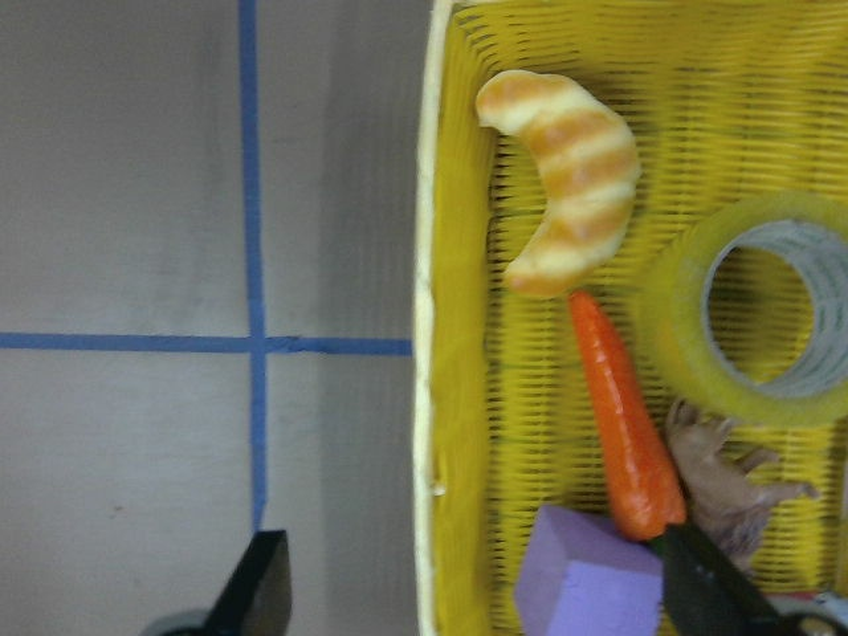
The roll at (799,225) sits 0.293 m from the camera.
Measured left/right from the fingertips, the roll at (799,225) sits 0.165 m to the right.
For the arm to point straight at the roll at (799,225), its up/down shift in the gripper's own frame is 0.088 m up.
